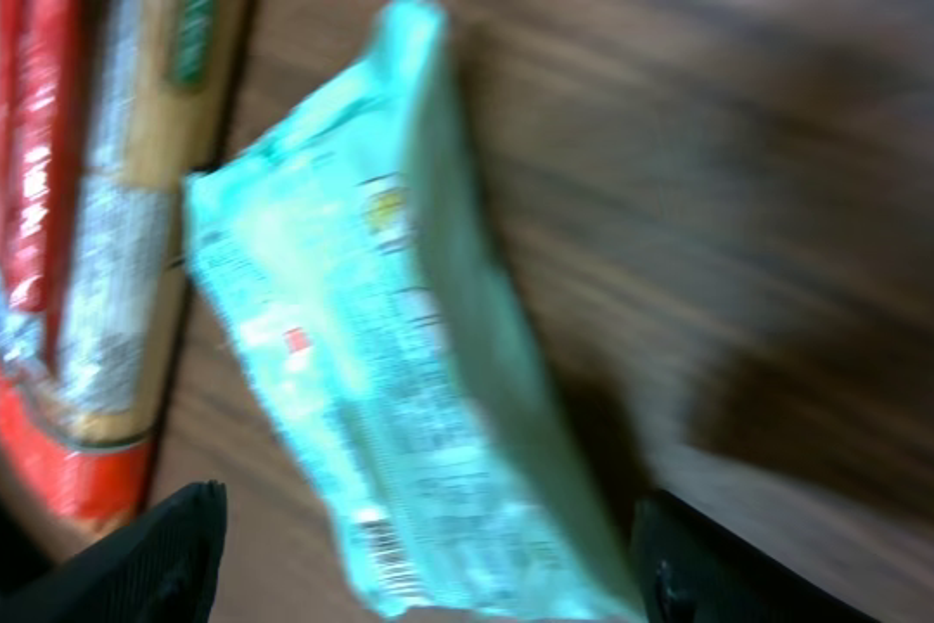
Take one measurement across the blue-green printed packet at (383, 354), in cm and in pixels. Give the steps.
Real size ~ 6.3 cm
Opposite edges: (260, 397), (519, 309)
Apparent size = sqrt((519 - 260)**2 + (397 - 309)**2) = 274 px
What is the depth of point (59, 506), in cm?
20.3
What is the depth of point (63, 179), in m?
0.14
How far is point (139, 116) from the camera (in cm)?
13.3
